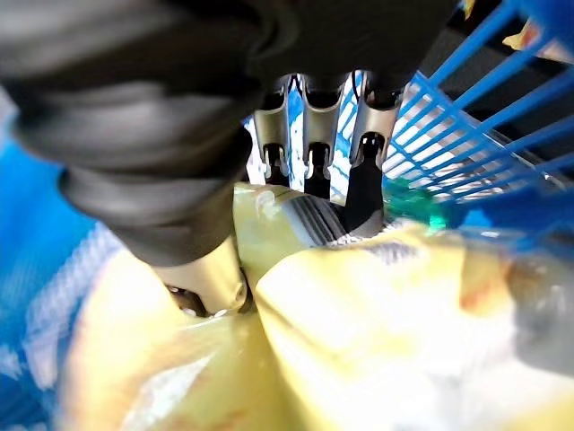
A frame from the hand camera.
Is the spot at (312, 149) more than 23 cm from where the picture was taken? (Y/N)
N
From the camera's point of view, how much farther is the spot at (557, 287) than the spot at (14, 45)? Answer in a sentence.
The depth offset of the spot at (557, 287) relative to the spot at (14, 45) is 7.7 cm.
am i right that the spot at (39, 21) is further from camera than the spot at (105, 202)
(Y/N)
N
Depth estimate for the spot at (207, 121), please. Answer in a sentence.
The spot at (207, 121) lies at roughly 4.9 cm from the camera.
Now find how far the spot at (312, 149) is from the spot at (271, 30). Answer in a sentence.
A straight line from the spot at (271, 30) to the spot at (312, 149) would be 9.9 cm long.
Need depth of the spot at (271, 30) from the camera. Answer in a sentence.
The range from the camera to the spot at (271, 30) is 5.4 cm.
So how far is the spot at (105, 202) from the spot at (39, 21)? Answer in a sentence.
distance from the spot at (105, 202) to the spot at (39, 21) is roughly 3.1 cm
